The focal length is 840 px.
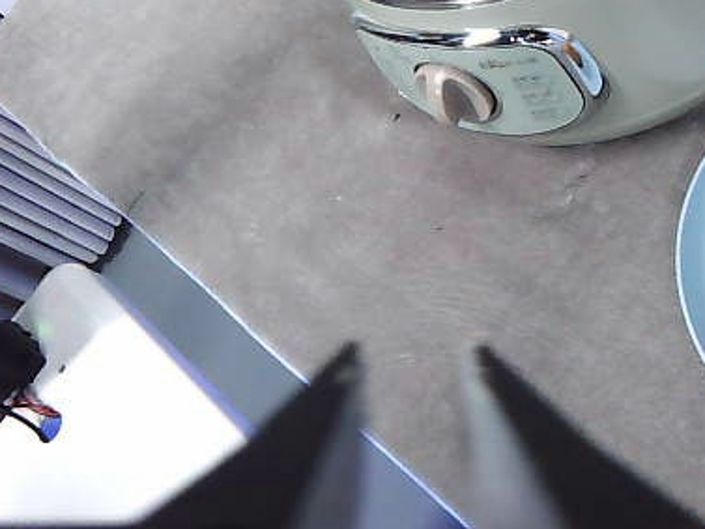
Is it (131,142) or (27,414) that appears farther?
(131,142)

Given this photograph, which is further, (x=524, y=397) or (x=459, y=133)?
(x=459, y=133)

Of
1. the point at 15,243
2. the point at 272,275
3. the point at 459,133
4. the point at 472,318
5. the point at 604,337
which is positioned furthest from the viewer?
the point at 15,243

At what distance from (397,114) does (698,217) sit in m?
0.20

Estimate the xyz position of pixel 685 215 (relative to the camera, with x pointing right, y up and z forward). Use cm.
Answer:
(14.2, 2.1, 35.2)

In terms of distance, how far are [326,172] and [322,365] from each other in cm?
12.1

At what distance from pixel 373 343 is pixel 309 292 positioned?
0.06m

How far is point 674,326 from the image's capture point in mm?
364

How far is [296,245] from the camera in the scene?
502 mm

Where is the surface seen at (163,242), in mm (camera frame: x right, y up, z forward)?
(-123, 15, 564)

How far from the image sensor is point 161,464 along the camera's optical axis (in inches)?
19.49

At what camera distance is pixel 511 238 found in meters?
0.42

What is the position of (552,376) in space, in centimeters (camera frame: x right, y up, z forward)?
(9.2, -5.2, 38.8)

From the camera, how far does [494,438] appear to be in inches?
4.04

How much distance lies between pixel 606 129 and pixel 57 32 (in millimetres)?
538

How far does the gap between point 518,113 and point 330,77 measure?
203 millimetres

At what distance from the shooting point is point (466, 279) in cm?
43.2

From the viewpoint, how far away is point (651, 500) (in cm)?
8.7

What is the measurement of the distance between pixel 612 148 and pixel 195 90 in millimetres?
318

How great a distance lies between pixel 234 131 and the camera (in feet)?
1.86

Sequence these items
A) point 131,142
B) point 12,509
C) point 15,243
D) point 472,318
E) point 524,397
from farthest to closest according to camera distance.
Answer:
1. point 15,243
2. point 131,142
3. point 12,509
4. point 472,318
5. point 524,397

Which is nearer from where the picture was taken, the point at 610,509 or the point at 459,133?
the point at 610,509

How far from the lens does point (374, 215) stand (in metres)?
0.48
